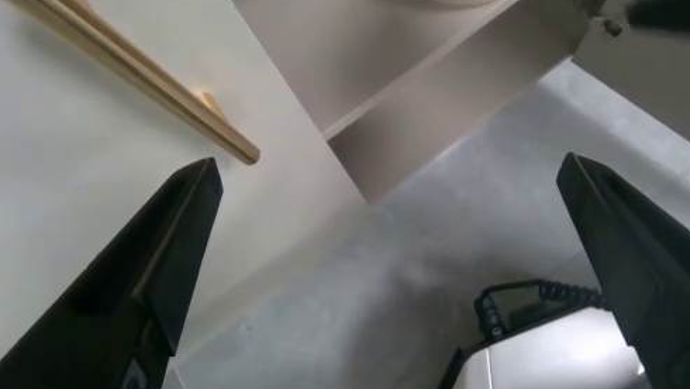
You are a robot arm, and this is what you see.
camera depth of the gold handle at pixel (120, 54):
146 millimetres
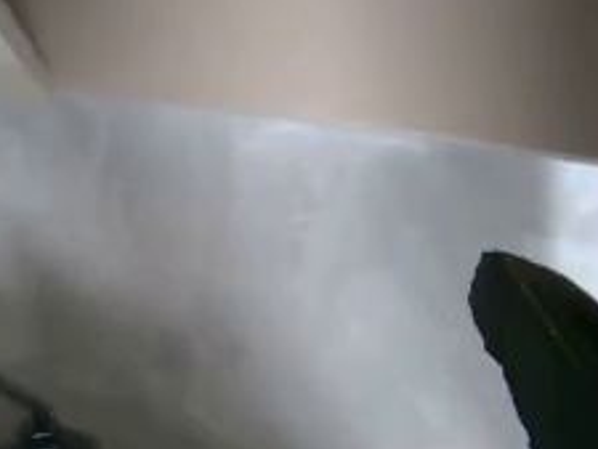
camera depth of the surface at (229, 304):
727 millimetres
